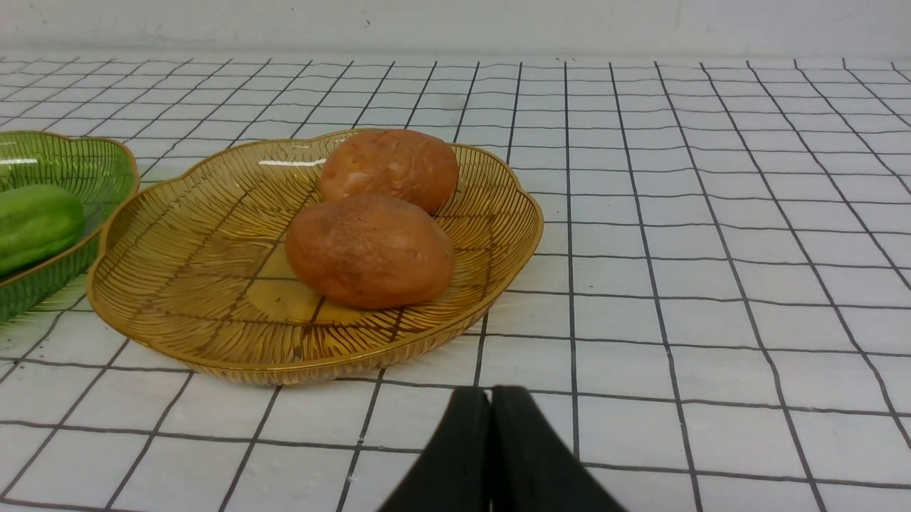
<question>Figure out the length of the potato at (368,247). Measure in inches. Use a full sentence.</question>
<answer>The span of the potato at (368,247) along its longest direction is 3.5 inches.</answer>
